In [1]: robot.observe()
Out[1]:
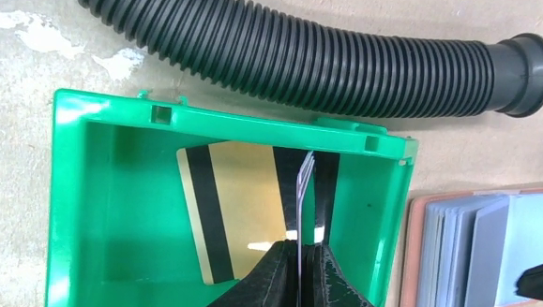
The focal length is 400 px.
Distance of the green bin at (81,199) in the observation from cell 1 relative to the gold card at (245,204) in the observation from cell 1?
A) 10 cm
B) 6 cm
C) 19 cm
A
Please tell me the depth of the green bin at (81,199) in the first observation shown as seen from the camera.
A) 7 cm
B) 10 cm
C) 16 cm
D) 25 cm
C
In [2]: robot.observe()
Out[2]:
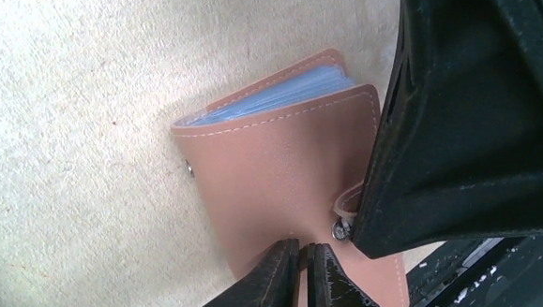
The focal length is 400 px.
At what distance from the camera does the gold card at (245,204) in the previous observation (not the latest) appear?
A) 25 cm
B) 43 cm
A
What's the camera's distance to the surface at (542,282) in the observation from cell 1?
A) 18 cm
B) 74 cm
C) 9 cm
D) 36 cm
A
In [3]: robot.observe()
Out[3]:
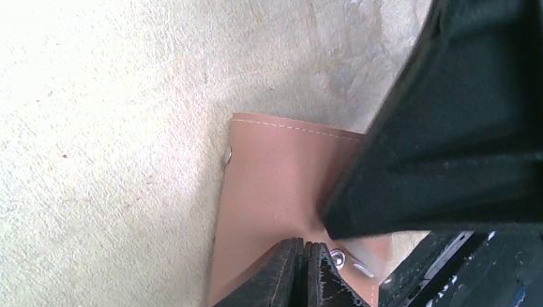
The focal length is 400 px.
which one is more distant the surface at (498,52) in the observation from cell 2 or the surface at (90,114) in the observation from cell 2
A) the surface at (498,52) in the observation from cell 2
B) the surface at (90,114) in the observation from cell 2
B
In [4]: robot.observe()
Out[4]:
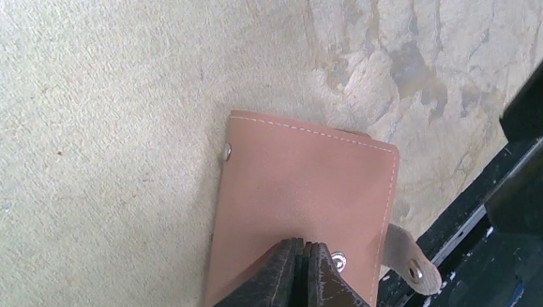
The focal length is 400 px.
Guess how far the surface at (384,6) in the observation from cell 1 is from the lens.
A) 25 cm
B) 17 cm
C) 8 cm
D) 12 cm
A
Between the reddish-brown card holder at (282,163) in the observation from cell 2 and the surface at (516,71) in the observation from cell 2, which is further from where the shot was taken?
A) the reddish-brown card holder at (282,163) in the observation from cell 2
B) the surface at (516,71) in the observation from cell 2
A
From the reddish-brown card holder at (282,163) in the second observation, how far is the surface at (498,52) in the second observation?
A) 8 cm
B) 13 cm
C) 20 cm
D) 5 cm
A
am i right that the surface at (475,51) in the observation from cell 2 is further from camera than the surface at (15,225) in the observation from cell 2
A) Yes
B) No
B
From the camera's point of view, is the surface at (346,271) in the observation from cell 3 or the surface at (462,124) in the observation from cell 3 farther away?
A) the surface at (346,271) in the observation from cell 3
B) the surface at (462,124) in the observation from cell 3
A
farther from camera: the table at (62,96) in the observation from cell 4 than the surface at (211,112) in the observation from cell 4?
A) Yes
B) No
B
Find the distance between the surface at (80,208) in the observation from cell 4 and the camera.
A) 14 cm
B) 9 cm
A
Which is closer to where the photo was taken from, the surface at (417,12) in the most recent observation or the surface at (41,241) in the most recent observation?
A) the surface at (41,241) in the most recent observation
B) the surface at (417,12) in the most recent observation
A
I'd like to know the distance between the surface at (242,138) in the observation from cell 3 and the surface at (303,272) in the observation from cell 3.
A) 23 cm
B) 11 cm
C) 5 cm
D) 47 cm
C
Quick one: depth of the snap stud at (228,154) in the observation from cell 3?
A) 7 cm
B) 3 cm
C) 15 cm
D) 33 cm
C
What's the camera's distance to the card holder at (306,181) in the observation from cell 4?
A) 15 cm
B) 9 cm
A
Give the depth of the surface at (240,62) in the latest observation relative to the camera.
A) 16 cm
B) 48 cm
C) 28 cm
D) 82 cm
A
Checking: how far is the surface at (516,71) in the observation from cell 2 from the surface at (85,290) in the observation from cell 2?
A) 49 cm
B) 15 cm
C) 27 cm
B
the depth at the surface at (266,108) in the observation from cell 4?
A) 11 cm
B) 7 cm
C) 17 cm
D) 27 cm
C
